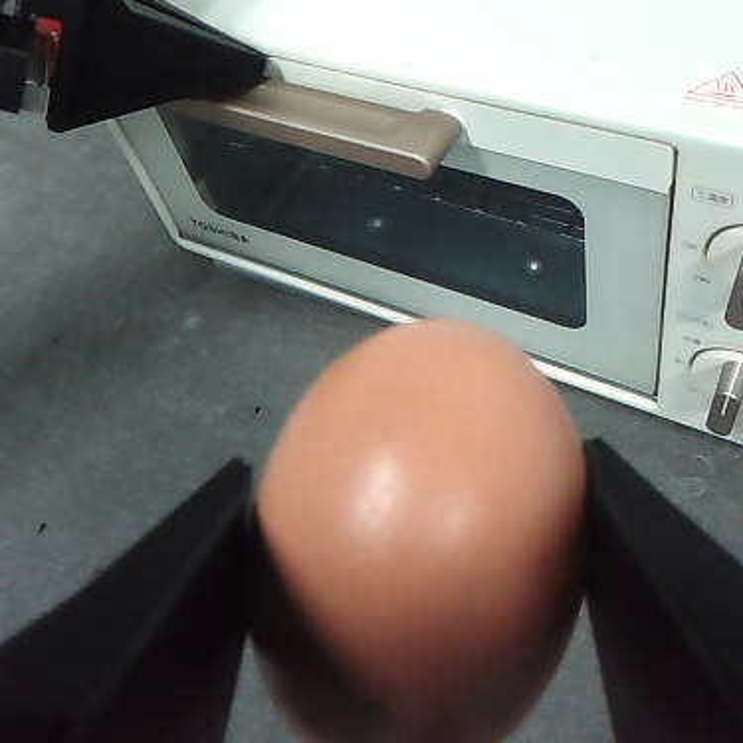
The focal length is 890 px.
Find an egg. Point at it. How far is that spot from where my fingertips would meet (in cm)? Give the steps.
Where the fingertips would meet: at (419, 479), depth ~ 12.3 cm
Egg: at (421, 496), depth ~ 9.2 cm
Ahead = object depth - fingertip depth = 9.2 - 12.3 = -3.1 cm
Right of the fingertips ~ 0.0 cm
Down from the fingertips ~ -0.6 cm
Distance = sqrt(ahead**2 + right**2 + down**2) = sqrt((-3.1)**2 + 0.0**2 + (-0.6)**2) = 3.2 cm
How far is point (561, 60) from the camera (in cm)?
32.1
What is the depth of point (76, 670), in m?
0.072
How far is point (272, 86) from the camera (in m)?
0.360
